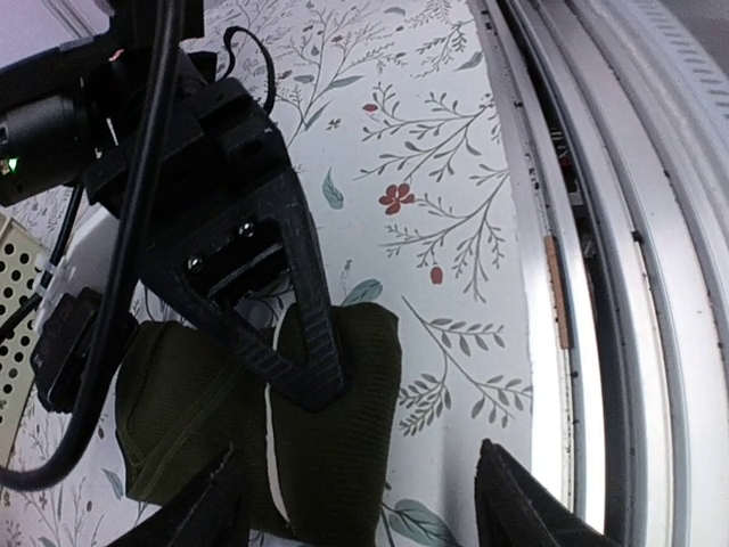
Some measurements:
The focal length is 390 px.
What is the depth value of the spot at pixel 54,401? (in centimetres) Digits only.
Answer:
11.6
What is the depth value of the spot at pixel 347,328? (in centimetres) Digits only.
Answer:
13.1
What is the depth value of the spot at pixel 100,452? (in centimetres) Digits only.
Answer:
18.2
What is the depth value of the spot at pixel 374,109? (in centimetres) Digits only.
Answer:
23.1
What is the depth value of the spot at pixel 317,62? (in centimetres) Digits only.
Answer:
28.6
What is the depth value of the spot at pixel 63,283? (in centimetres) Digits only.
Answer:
12.8
